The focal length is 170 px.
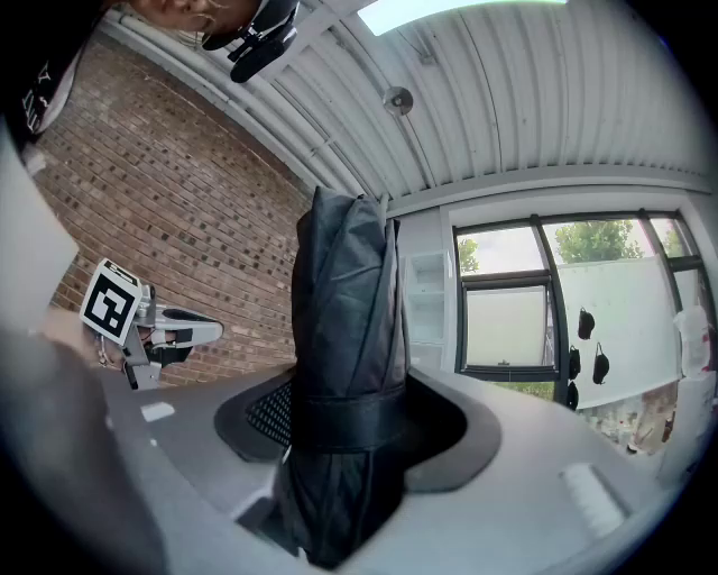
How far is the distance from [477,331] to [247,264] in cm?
193.4

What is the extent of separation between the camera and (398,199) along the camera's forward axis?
1.851m

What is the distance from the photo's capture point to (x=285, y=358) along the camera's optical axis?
1.218 meters

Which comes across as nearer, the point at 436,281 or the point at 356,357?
the point at 356,357

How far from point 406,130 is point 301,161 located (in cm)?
95.2

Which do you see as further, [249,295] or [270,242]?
[270,242]

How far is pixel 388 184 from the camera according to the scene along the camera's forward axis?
1732 mm

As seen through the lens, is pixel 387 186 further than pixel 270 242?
Yes

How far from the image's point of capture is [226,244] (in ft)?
3.037

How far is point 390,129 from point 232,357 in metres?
2.148

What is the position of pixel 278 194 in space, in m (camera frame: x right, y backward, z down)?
(-0.654, -1.250, -0.729)

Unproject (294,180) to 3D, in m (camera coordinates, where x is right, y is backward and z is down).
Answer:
(-0.579, -1.375, -0.941)

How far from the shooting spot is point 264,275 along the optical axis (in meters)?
1.140

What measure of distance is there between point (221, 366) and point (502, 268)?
2.387 m

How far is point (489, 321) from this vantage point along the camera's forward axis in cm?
126.8

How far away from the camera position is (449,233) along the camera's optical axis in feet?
4.792

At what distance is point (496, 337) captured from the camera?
1195mm
